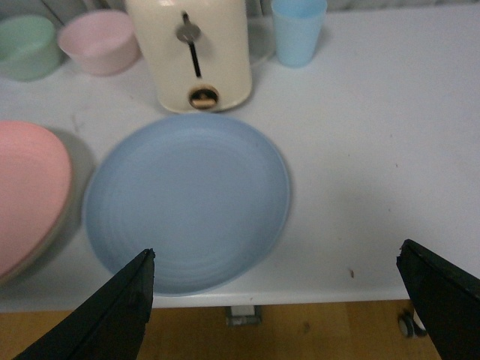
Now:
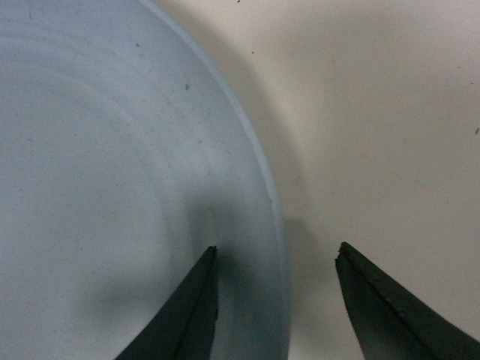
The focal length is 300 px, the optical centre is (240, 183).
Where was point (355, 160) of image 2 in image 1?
[313, 168]
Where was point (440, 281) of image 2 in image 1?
[345, 201]
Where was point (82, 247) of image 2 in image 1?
[227, 194]
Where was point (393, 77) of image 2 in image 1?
[323, 144]
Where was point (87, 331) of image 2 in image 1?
[230, 217]
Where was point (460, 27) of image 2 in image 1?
[344, 129]
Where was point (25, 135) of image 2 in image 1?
[208, 164]
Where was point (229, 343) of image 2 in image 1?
[276, 215]
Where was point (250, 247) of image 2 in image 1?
[280, 185]
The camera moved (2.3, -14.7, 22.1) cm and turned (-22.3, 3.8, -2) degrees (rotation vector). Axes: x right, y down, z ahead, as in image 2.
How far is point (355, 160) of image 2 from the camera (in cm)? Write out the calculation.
In image 1: (313, 168)
Lens distortion: small
Corrected for the turn = (313, 168) rotated by (22.3, -3.8, 2) degrees = (301, 46)
Parallax in y = 46 − 160 = -114 px
Pixels from centre = 46 − 183 = -137 px
Depth = (focal length × move down − pixels from centre × move ahead) / parallax = (300 × (-14.7) − (-137) × 22.1) / (-114) = (-4410 − (-3027.7)) / (-114) = -1382.3 / (-114) = 12.1 cm
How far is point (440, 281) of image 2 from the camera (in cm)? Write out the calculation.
In image 1: (345, 201)
Lens distortion: small
Corrected for the turn = (345, 201) rotated by (22.3, -3.8, 2) degrees = (329, 85)
Parallax in y = 85 − 281 = -196 px
Pixels from centre = 85 − 183 = -98 px
Depth = (focal length × move down − pixels from centre × move ahead) / parallax = (300 × (-14.7) − (-98) × 22.1) / (-196) = (-4410 − (-2165.8)) / (-196) = -2244.2 / (-196) = 11.4 cm
